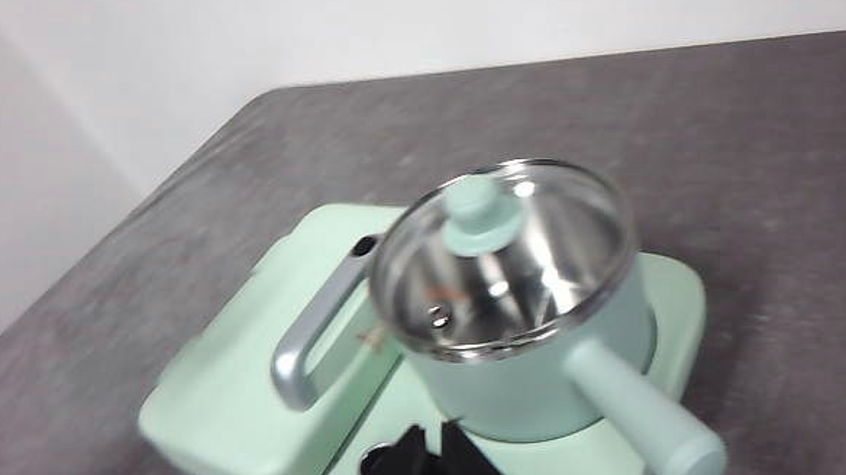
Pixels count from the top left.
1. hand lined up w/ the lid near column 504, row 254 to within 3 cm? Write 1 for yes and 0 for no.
0
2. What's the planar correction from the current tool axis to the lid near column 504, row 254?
right 4.0 cm, then down 3.9 cm
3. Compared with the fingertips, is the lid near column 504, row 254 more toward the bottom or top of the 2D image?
top
